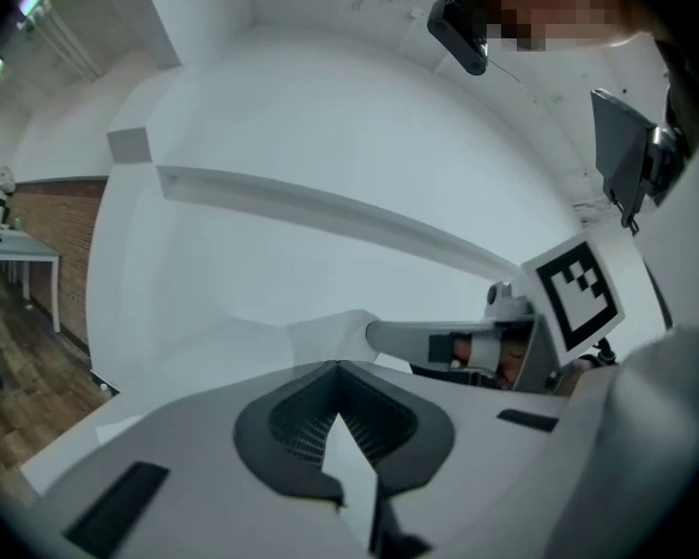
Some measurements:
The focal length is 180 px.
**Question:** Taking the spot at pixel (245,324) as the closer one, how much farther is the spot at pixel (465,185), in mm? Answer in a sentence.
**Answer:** It's 180 millimeters deeper.

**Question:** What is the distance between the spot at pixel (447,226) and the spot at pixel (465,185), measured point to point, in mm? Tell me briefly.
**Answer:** Looks like 394 millimeters.

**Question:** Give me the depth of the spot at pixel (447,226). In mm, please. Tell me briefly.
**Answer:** About 1038 millimeters from the camera.

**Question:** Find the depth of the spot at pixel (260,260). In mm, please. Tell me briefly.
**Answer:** Depth: 952 millimeters.

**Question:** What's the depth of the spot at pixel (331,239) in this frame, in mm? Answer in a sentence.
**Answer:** Its depth is about 1046 millimeters.

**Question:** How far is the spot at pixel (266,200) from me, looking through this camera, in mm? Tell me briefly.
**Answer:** Around 940 millimeters.

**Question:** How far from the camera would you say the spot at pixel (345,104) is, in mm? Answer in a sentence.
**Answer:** The camera is 853 millimeters from the spot at pixel (345,104).

